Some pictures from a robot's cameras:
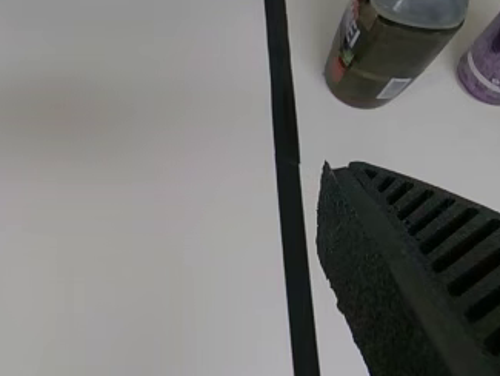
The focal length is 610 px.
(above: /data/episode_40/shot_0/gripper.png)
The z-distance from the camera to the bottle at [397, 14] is 399 mm.
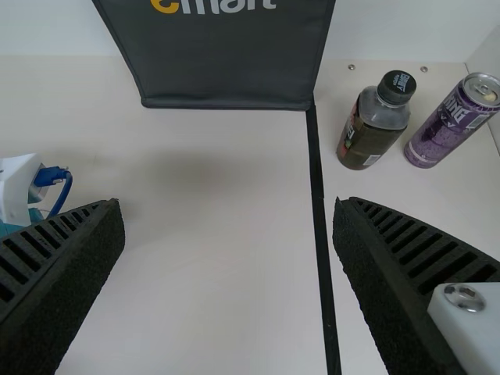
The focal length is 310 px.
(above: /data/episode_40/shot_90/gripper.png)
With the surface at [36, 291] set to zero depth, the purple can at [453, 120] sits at 329 mm.
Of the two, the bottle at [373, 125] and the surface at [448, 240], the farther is the bottle at [373, 125].
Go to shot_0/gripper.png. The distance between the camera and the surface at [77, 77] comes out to 482 mm.
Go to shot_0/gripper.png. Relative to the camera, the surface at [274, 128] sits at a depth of 494 mm.
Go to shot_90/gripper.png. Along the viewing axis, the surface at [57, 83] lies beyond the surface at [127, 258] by 134 mm.
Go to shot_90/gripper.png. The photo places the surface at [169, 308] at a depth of 402 mm.
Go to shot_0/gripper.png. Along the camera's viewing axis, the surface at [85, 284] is 424 mm out.
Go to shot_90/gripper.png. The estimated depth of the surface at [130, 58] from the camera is 456 mm.
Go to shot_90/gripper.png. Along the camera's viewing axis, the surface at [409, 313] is 64 mm out.
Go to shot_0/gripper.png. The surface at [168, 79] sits 495 mm from the camera.
